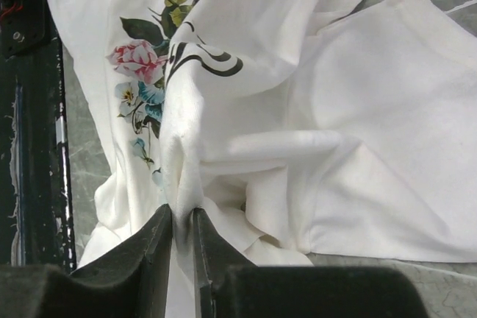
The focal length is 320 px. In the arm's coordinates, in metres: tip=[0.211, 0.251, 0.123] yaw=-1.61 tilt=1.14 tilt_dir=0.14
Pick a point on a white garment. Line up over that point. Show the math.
White garment: at (333, 132)
Where the gripper would land: (238, 230)
Error right in the image ≈ 0.074 m
Error up in the image ≈ 0.057 m
Image right, in the arm's axes = (cos(yaw), sin(yaw)) = (cos(-1.61), sin(-1.61)) = (-0.039, -0.999)
Image up, in the arm's axes = (-sin(yaw), cos(yaw)) = (0.999, -0.039)
Move = error right × image right + error up × image up = 0.074 × (-0.039, -0.999) + 0.057 × (0.999, -0.039) = (0.054, -0.076) m
New position = tip + move = (0.211, 0.251) + (0.054, -0.076) = (0.265, 0.175) m
Distance to move = √(0.054² + (-0.076)²) = 0.093 m
Lined up before the move (within 0.02 m)? 0.093 ≥ 0.02, so no
